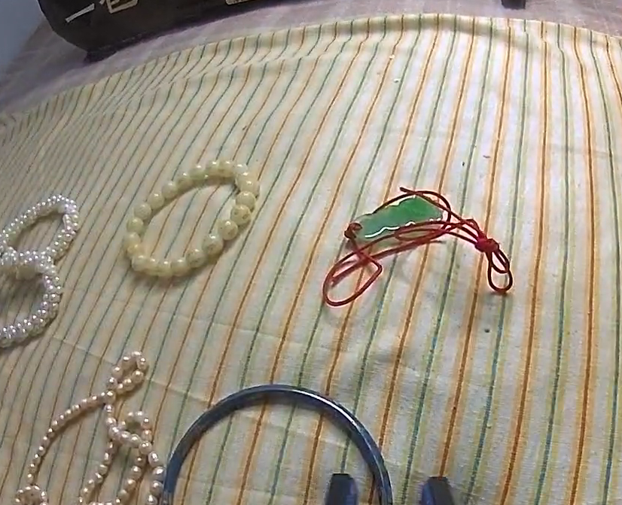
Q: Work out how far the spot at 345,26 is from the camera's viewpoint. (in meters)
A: I'd estimate 0.248 m.
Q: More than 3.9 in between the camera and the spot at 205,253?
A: Yes
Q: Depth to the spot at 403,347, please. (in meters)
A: I'd say 0.132 m.
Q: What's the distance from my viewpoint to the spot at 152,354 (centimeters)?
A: That's 15.8 cm.
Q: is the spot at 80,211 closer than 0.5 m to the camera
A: Yes
